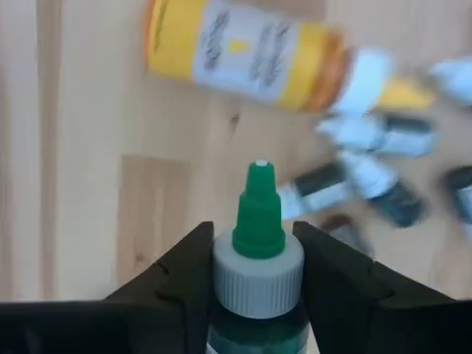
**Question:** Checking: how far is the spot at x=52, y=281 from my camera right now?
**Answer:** About 7.2 inches.

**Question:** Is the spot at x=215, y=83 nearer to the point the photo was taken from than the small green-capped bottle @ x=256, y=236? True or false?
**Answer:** false

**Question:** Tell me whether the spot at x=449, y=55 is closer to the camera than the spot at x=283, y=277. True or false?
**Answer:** false

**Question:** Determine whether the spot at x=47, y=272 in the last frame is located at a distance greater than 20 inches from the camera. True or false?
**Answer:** false

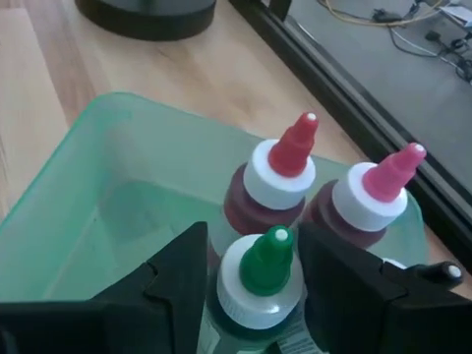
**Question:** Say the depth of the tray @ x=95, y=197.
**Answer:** Close to 7.7 inches.

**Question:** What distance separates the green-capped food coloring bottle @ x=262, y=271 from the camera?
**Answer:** Looks like 3.7 inches.

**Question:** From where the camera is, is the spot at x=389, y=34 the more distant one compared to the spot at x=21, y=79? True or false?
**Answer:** true

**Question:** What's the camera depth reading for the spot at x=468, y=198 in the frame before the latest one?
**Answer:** It's 5.9 inches away.

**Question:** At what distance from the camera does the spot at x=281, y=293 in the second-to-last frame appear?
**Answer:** Close to 3.3 inches.

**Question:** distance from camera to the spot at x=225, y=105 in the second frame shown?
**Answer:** About 11.3 inches.

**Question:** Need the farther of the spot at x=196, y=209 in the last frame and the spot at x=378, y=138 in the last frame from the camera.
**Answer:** The spot at x=378, y=138 in the last frame.

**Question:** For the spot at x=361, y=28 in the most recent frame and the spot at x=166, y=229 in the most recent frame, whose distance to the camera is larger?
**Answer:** It would be the spot at x=361, y=28 in the most recent frame.

